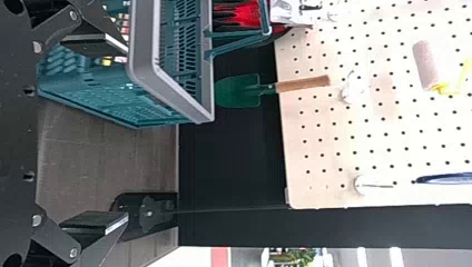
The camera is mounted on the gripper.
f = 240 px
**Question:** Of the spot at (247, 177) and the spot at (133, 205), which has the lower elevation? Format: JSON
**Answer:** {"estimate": "spot at (133, 205)"}

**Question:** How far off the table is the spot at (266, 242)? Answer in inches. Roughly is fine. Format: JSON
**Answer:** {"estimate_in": 8}

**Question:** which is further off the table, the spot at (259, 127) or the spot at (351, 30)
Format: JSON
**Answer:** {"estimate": "spot at (351, 30)"}

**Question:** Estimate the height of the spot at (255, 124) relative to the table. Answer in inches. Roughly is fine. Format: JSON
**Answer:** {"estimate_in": 8}

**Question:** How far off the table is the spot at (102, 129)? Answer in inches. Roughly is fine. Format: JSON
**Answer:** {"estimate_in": 0}

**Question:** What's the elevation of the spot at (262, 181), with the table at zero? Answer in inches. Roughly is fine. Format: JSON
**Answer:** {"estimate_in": 8}

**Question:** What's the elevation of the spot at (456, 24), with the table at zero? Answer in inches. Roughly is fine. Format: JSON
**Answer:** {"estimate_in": 24}

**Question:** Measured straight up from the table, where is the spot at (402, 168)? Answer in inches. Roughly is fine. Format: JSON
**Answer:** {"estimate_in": 18}

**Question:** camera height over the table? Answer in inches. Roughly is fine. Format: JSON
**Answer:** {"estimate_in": 11}

